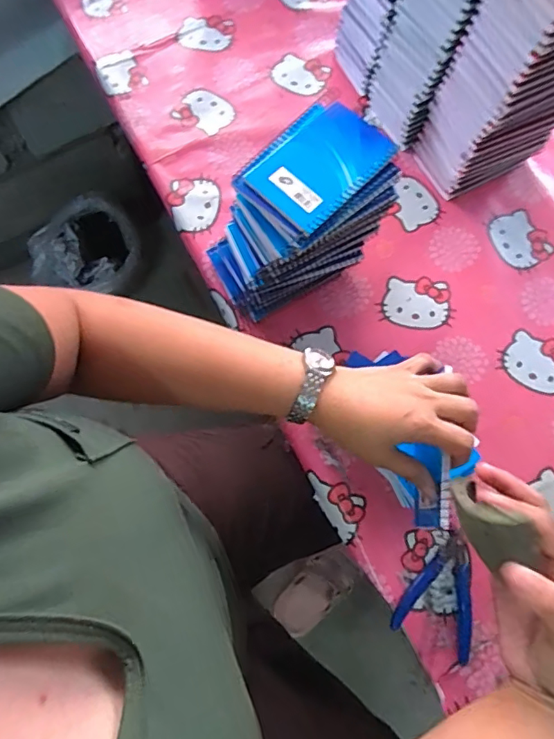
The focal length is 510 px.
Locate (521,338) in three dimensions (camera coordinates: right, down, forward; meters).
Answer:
(0.296, -0.040, 0.635)

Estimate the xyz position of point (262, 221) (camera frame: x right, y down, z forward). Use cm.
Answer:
(-1.4, -14.3, 47.6)

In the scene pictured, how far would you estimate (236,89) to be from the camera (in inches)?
27.67

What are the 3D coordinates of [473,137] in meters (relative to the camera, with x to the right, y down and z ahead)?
(0.225, -0.269, 0.577)

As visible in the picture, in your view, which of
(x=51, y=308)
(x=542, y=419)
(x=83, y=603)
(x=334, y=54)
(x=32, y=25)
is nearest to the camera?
(x=83, y=603)

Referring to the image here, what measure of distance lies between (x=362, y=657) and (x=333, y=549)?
0.209 m

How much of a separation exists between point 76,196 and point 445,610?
113.4 centimetres

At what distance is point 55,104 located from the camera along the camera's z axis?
3.132ft

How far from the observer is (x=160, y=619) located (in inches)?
10.89

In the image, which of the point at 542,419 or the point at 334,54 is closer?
the point at 542,419

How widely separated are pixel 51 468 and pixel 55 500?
20mm

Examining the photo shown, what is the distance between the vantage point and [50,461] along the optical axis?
26.8cm

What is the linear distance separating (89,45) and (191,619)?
0.753 metres

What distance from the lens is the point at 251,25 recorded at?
73.0 cm

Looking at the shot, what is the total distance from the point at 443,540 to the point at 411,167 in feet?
1.574

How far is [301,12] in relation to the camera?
75.3 centimetres

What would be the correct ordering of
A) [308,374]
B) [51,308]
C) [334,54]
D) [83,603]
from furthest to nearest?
1. [334,54]
2. [308,374]
3. [51,308]
4. [83,603]

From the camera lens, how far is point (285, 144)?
0.462 meters

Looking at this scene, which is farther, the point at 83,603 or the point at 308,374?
the point at 308,374

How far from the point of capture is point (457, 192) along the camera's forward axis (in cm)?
67.4

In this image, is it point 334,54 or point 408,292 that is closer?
point 408,292

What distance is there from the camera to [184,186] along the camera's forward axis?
0.653 meters

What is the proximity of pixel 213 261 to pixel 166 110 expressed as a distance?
253 millimetres
